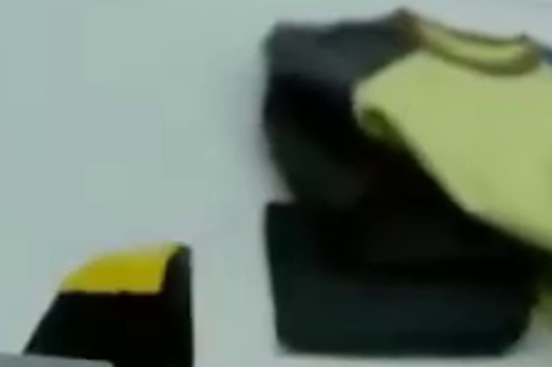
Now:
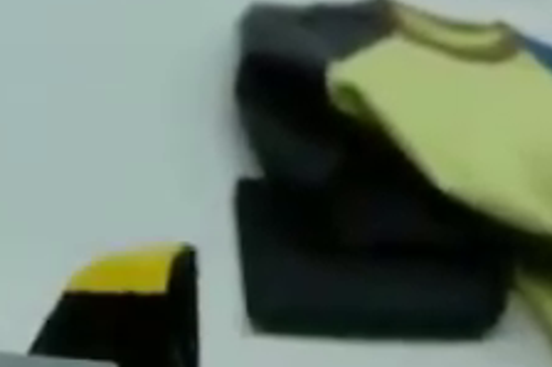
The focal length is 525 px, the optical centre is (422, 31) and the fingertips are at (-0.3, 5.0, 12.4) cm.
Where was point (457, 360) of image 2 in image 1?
out of view
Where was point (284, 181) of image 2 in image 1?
[314, 204]
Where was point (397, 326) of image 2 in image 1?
[421, 343]
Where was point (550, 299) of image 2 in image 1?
out of view
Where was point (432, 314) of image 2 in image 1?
[455, 331]
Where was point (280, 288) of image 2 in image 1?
[308, 308]
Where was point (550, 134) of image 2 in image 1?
out of view
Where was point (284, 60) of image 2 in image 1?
[311, 81]
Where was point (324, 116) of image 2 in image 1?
[352, 141]
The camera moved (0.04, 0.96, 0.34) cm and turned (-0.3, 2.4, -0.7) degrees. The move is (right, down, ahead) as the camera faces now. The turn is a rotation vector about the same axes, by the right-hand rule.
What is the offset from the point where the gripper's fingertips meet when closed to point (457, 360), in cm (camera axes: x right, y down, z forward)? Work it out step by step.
In image 1: out of view, so can't triangulate
Estimated depth ≈ 17.4 cm
Right of the camera ≈ 1.3 cm
Down from the camera ≈ 12.8 cm
From the fingertips = (right, down, depth) - fingertips = (1.3, 12.8, 17.4) - (-0.3, 5.0, 12.4) = (1.6, 7.8, 5.0) cm
Would closing now pinch that exact spot? no
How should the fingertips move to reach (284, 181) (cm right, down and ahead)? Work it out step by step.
In image 1: (314, 204)
Lens distortion: too large to triangulate
Estimated depth ≈ 20.4 cm
Right of the camera ≈ -5.6 cm
Down from the camera ≈ 6.2 cm
From the fingertips = (right, down, depth) - fingertips = (-5.6, 6.2, 20.4) - (-0.3, 5.0, 12.4) = (-5.3, 1.2, 8.0) cm
Would closing now pinch that exact spot? no
